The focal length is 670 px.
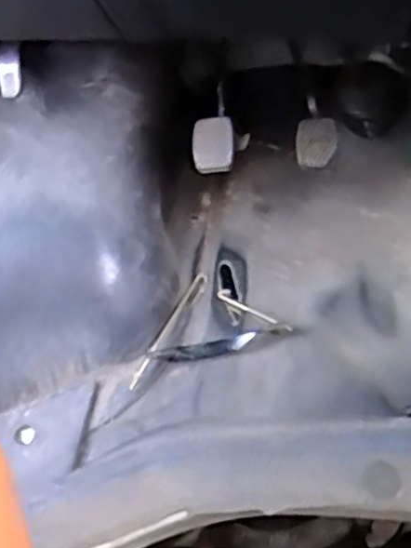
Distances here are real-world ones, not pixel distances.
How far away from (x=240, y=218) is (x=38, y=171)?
0.989 ft

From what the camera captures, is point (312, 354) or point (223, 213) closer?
point (312, 354)

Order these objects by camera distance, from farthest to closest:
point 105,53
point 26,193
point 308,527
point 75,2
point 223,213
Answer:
point 223,213 > point 26,193 > point 105,53 > point 75,2 > point 308,527

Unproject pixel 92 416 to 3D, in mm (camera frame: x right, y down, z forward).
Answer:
(-122, 153, 741)

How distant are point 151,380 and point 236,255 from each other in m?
0.20

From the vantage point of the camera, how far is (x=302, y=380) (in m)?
0.73

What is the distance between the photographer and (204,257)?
894 millimetres

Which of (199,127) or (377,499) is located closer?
(377,499)

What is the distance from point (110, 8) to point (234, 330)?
398mm

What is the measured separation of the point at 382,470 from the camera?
416 millimetres

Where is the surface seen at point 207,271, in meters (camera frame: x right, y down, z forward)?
(0.003, -0.004, 0.869)

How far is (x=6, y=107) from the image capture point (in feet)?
2.37

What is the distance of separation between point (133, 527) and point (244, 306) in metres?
0.42

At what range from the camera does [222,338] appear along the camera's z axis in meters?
0.77

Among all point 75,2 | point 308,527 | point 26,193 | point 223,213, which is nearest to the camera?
point 308,527

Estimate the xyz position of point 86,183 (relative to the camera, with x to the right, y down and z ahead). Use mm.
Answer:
(-137, -104, 762)

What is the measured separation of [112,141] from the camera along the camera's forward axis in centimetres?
76.8

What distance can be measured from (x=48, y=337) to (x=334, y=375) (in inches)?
12.30

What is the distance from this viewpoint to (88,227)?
0.76 metres

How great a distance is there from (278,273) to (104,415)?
10.96 inches

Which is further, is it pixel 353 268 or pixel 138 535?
pixel 353 268

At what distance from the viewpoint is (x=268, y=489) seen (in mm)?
411

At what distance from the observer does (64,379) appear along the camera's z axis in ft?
2.46
